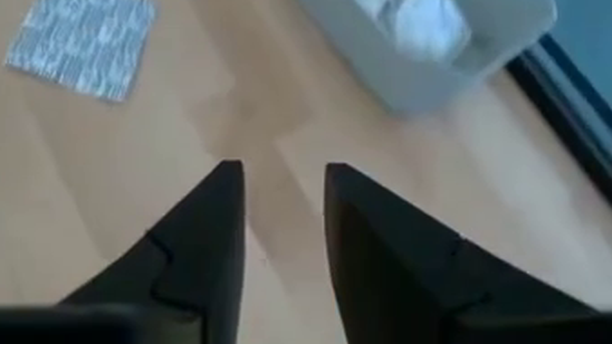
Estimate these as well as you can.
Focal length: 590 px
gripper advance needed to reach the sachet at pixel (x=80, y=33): 30.2 centimeters
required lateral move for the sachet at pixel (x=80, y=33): left
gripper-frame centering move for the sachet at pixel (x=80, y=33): left by 11.9 centimeters and down by 5.1 centimeters
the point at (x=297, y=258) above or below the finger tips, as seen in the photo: below
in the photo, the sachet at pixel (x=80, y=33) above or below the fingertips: above
